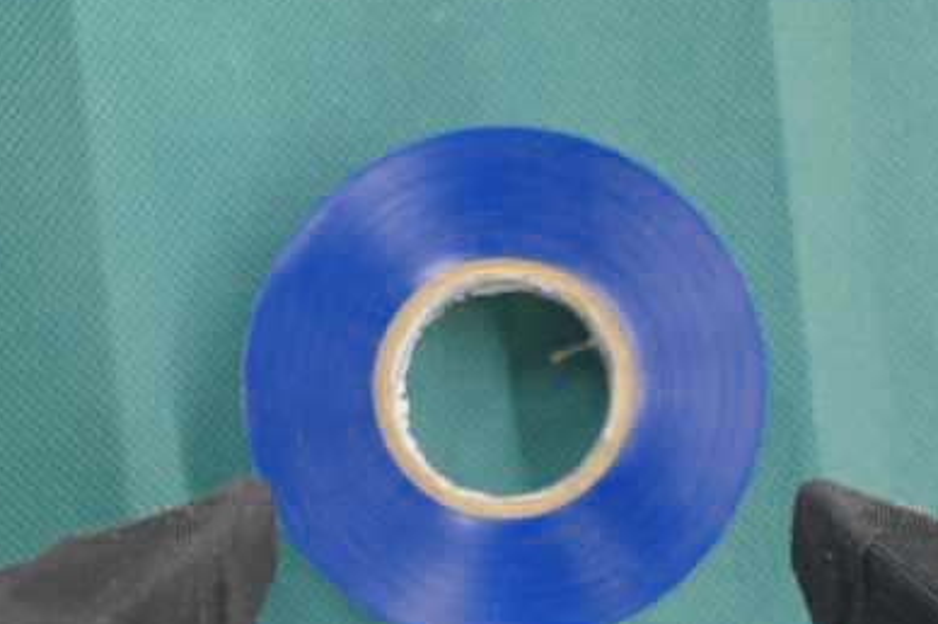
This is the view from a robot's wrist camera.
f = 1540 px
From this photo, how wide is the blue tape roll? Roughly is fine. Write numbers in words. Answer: Seven centimetres.
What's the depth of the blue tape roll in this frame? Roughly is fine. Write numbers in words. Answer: Twenty-two centimetres.
